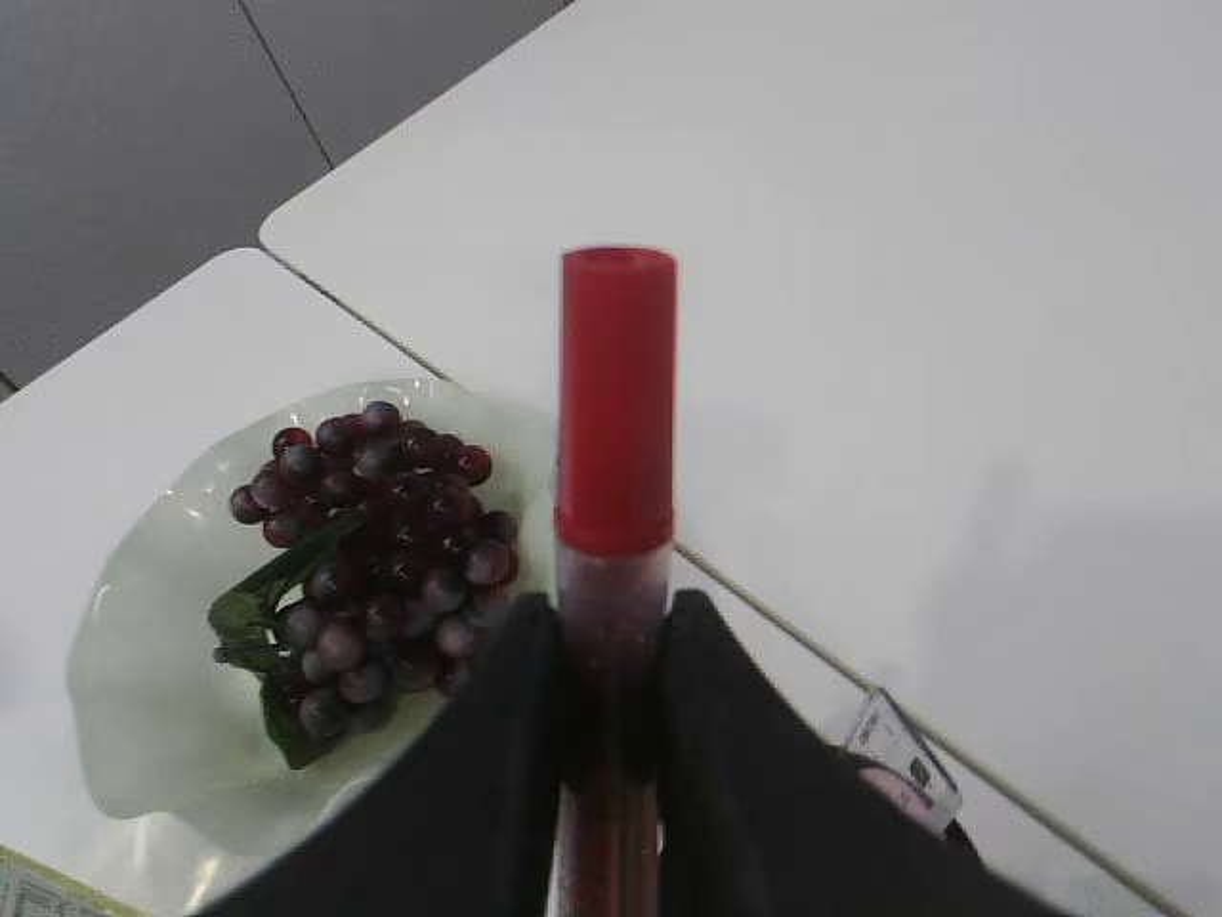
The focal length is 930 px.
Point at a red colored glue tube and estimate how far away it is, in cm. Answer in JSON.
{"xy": [617, 348], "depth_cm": 9.0}
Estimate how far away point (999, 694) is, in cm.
35.1
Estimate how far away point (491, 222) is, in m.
0.636
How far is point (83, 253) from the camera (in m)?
0.991
